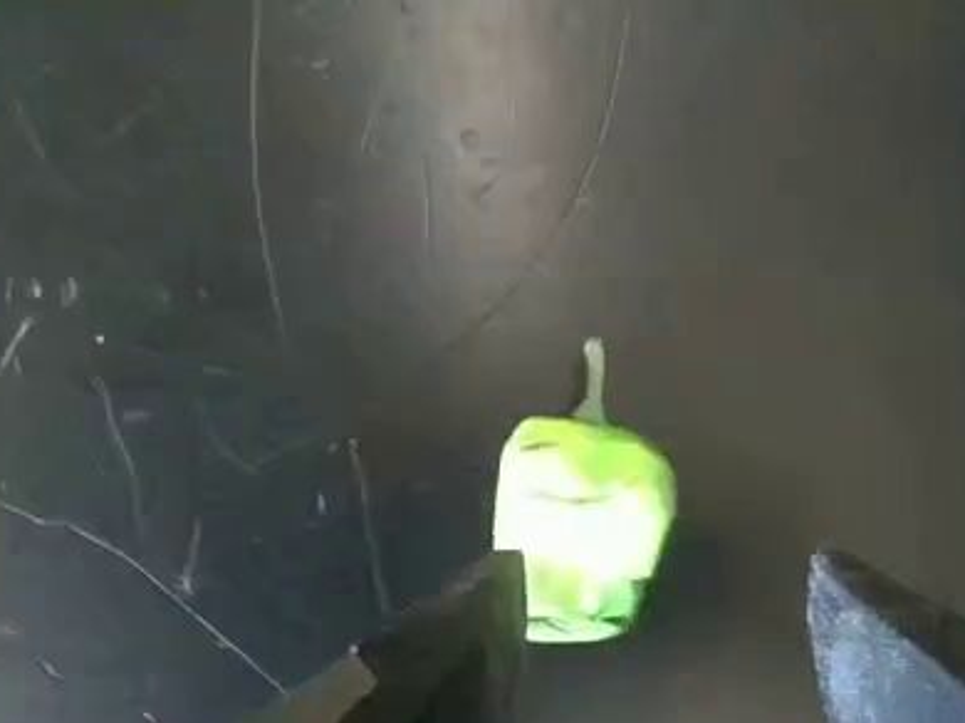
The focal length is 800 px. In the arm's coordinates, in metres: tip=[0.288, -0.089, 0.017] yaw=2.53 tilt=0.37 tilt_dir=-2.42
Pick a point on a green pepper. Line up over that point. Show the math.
Green pepper: at (585, 521)
Spot straight below the gripper: (654, 570)
Offset right in the image ≈ -0.013 m
Offset up in the image ≈ 0.009 m
Image right, in the arm's axes = (cos(yaw), sin(yaw)) = (cos(2.53), sin(2.53)) = (-0.819, 0.574)
Image up, in the arm's axes = (-sin(yaw), cos(yaw)) = (-0.574, -0.819)
Move = offset right × image right + offset up × image up = -0.013 × (-0.819, 0.574) + 0.009 × (-0.574, -0.819) = (0.005, -0.015) m
Target = tip + move = (0.288, -0.089) + (0.005, -0.015) = (0.293, -0.104) m
Length of the move = √(0.005² + (-0.015)²) = 0.016 m
Lined up already (within 0.02 m)? 0.016 < 0.02, so yes
